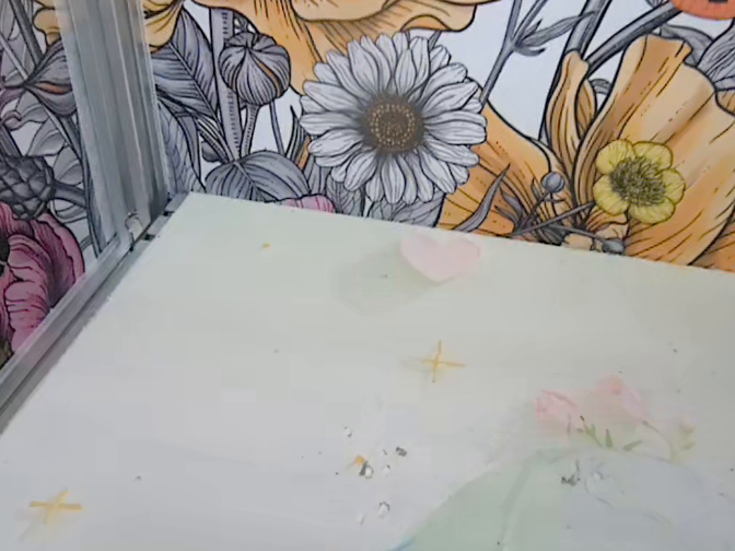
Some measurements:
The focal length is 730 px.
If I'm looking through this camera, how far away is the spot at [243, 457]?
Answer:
About 14.3in.
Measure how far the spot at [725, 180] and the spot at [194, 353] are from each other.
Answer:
About 13.6in.
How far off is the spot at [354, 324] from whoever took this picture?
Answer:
About 17.1in.
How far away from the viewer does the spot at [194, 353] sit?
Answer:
About 16.4in.
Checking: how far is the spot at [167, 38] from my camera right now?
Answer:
About 19.8in.
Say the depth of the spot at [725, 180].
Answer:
About 18.3in.
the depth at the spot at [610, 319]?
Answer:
About 17.2in.
